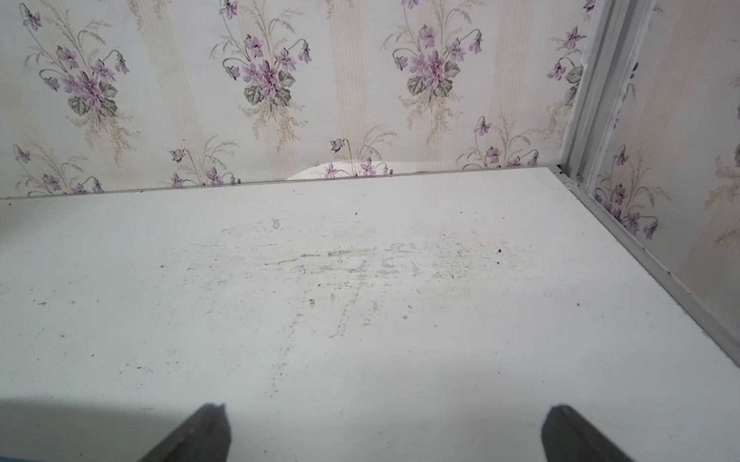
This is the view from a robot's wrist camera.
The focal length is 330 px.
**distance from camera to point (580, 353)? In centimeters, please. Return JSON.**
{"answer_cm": 22.8}

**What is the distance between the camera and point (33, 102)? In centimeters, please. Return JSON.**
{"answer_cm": 44.3}

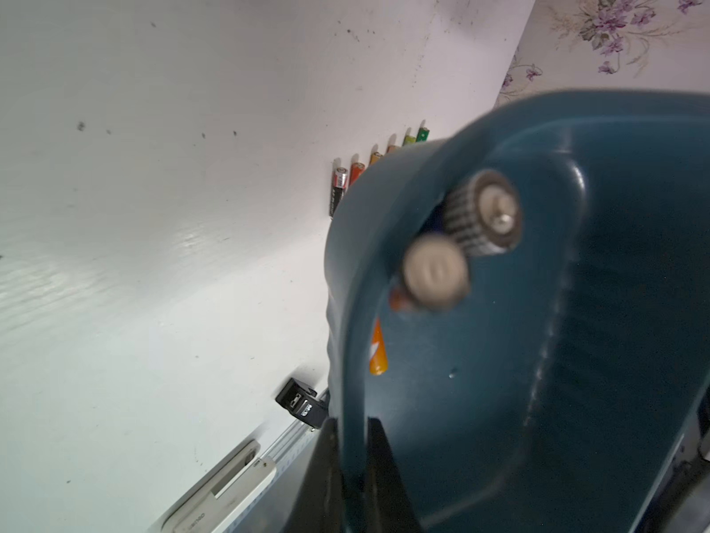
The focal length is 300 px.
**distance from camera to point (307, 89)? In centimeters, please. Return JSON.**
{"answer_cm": 17.5}

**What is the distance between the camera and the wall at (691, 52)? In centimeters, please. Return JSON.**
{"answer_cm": 44.6}

